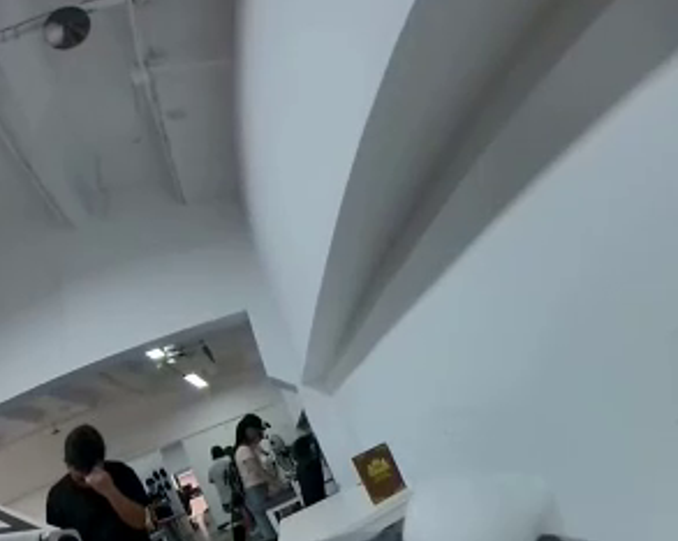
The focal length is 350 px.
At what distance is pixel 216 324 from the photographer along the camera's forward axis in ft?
9.505

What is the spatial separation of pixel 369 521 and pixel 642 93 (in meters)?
1.564

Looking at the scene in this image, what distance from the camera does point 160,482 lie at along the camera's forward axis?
6.107 meters

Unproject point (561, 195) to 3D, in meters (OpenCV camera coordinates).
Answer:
(0.276, -0.114, 0.400)

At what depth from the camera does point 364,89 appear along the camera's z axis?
513 millimetres

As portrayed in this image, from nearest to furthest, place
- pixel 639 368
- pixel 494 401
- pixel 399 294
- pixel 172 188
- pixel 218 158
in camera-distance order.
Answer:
pixel 639 368
pixel 494 401
pixel 399 294
pixel 218 158
pixel 172 188

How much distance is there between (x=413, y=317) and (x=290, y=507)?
2805mm

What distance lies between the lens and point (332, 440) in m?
2.465

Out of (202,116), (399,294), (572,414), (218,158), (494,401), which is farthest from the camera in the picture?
(218,158)

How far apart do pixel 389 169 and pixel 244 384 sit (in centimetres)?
679.4

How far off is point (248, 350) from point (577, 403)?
6855 mm

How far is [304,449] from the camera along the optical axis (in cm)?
248.5

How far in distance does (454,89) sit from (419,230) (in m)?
0.340

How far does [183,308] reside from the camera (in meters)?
2.796

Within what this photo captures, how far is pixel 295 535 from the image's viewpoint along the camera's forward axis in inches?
56.19

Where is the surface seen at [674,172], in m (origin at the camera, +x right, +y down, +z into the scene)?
(0.317, -0.126, 0.251)

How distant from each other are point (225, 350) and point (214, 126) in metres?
5.010

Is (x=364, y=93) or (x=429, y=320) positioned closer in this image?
(x=364, y=93)

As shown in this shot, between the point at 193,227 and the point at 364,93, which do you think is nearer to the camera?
the point at 364,93

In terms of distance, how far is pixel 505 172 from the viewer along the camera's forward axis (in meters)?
0.496

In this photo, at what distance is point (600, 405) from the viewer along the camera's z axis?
1.175 ft

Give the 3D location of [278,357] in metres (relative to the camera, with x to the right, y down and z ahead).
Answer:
(-0.480, 0.648, 2.741)

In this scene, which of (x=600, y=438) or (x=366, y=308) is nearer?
(x=600, y=438)
